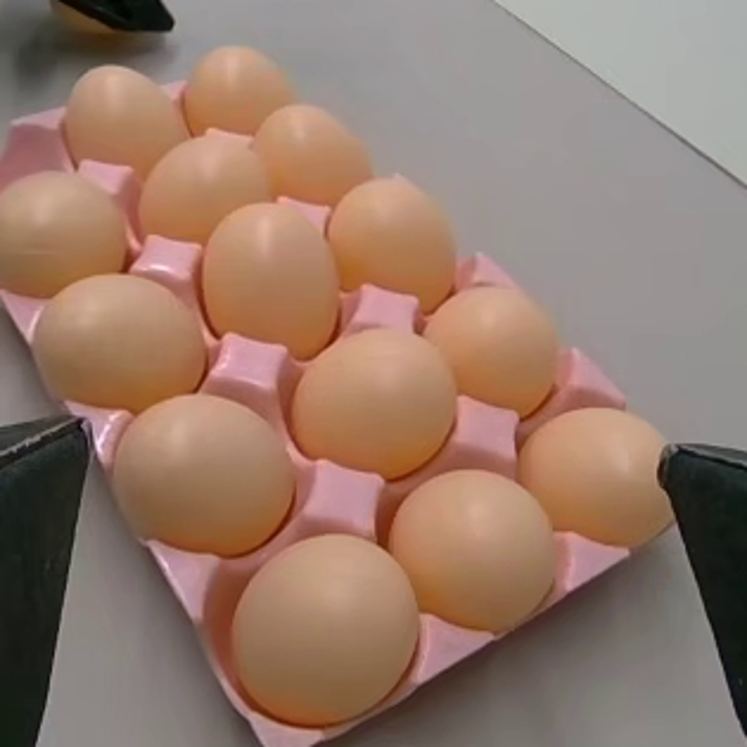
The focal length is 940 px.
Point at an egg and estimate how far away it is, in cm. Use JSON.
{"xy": [328, 617], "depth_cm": 19.8}
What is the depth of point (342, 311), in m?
0.280
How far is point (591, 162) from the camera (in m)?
0.396
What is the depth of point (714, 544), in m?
0.092
